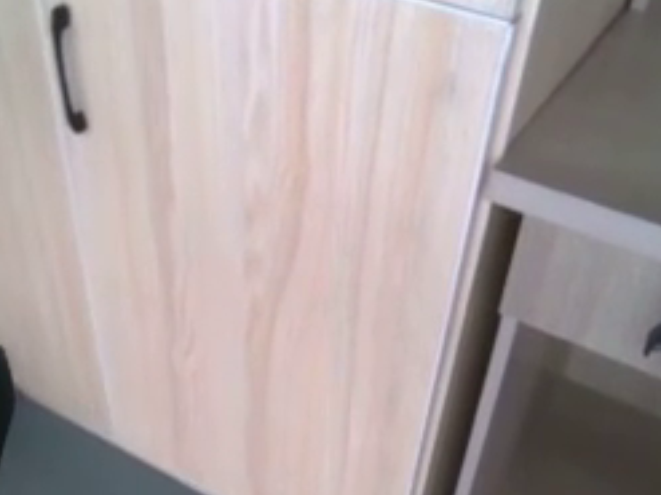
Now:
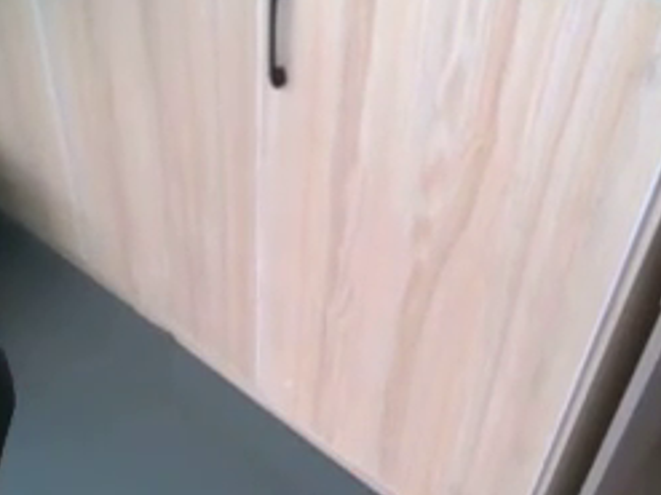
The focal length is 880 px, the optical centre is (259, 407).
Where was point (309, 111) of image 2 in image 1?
[115, 155]
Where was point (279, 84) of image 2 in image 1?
[80, 130]
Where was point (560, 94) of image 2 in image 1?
[366, 118]
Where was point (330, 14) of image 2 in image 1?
[119, 55]
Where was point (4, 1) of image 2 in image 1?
out of view
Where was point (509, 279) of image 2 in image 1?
[348, 305]
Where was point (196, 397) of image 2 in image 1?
[56, 454]
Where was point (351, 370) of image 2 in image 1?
[209, 409]
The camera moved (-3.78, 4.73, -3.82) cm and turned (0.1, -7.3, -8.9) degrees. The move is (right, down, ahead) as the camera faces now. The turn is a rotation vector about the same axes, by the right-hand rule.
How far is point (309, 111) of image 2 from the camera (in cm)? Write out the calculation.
In image 1: (115, 155)
Lens distortion: small
With the camera's turn undone = (115, 155) rotated by (-0.1, 7.3, 8.9) degrees = (268, 149)
Disparity in x = 268 − 309 = -41 px
Pixels from centre = 268 − 259 = 9 px
Depth = (focal length × move right − pixels from centre × move ahead) / disparity = (880 × (-3.78) − 9 × (-3.82)) / (-41) = (-3326.4 − (-34.38)) / (-41) = -3292.02 / (-41) = 80.3 cm
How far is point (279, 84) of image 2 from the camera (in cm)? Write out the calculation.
In image 1: (80, 130)
Lens distortion: small
With the camera's turn undone = (80, 130) rotated by (-0.1, 7.3, 8.9) degrees = (238, 120)
Disparity in x = 238 − 279 = -41 px
Pixels from centre = 238 − 259 = -21 px
Depth = (focal length × move right − pixels from centre × move ahead) / disparity = (880 × (-3.78) − (-21) × (-3.82)) / (-41) = (-3326.4 − 80.22) / (-41) = -3406.62 / (-41) = 83.1 cm
